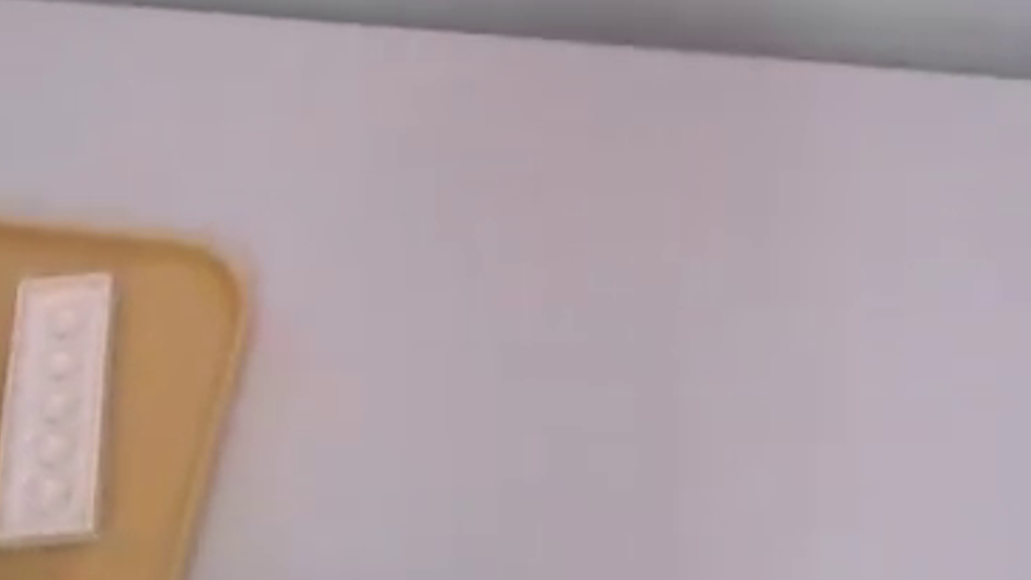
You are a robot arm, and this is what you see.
depth of the flat white plate 360 mm
Need depth of the tan tray from the camera. 350 mm
I'd like to know the width of the flat white plate. 35 mm
Estimate how far the tan tray near (146, 510) lies from the flat white plate near (52, 413) in the physical scene. 45 mm
